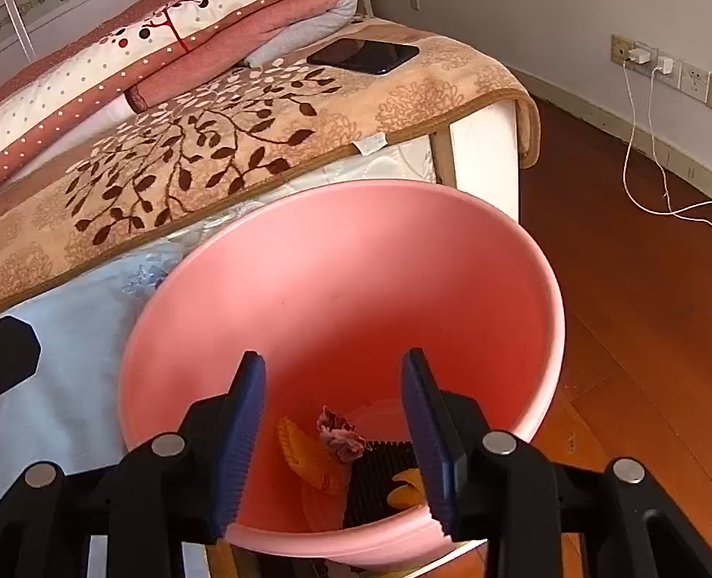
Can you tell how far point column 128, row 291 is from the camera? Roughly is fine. I'd estimate 12 in.
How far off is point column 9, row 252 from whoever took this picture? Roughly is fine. Close to 16 in.
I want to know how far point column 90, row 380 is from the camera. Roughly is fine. Somewhere near 10 in.
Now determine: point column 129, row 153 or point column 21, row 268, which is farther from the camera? My answer is point column 129, row 153.
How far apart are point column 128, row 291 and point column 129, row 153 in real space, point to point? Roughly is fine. About 10 in, straight-line.
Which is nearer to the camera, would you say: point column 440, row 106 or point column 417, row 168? Point column 440, row 106.
